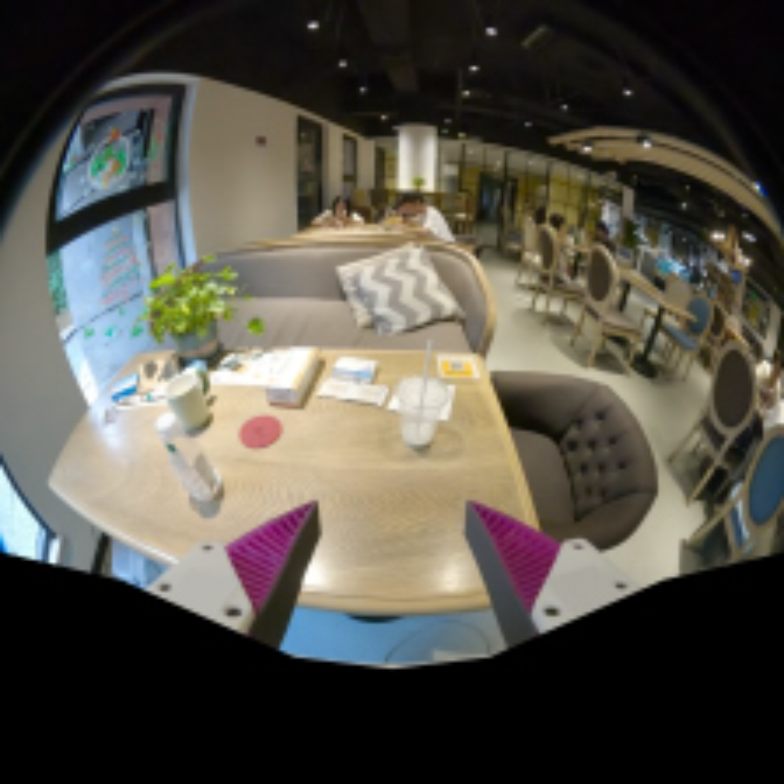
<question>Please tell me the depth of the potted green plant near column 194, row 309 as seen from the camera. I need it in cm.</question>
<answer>63.8 cm</answer>
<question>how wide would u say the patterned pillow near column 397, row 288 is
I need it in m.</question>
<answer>0.435 m</answer>
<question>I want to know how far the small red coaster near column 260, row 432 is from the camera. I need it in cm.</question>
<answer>55.7 cm</answer>
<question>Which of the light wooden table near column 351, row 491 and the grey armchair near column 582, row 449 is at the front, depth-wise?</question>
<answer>the light wooden table</answer>
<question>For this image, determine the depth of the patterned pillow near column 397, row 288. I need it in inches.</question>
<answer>52.7 in</answer>
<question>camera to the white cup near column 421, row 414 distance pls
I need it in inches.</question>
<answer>19.8 in</answer>
